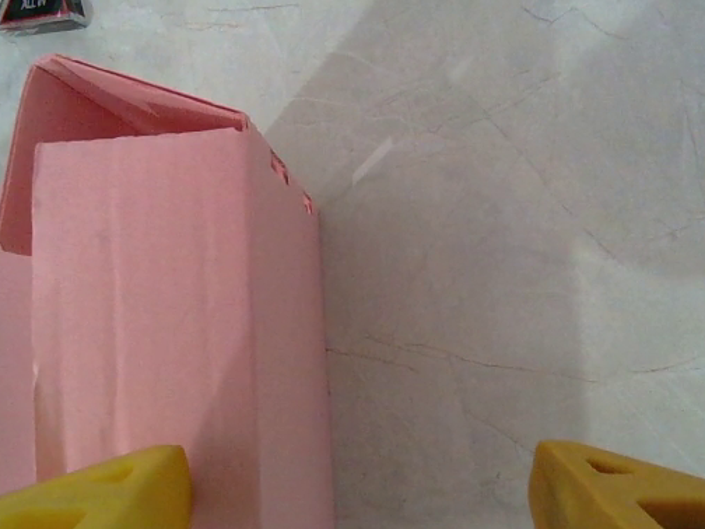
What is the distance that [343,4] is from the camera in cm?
19.8

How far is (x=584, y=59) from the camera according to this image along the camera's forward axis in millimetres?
159

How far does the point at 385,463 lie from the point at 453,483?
2.4 cm

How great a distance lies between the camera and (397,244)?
0.605 feet

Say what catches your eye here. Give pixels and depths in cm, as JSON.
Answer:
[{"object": "box", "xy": [175, 336], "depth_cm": 9.6}]

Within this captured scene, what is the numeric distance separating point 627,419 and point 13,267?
0.284 m

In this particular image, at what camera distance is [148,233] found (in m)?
0.098

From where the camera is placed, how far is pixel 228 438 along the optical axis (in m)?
0.094

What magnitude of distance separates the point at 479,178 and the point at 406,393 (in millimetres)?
73

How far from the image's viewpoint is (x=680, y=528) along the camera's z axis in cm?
7.2

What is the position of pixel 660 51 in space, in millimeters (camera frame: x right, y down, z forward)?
(84, -58, 150)

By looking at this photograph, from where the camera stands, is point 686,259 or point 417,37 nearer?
point 686,259

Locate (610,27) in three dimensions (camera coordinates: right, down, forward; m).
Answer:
(0.073, -0.067, 0.156)

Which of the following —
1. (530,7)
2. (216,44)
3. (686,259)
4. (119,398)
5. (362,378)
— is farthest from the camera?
(216,44)

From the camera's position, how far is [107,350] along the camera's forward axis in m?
0.097

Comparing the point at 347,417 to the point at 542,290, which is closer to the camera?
the point at 542,290

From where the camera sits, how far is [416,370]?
0.589ft

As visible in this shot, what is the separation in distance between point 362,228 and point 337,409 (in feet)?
0.209
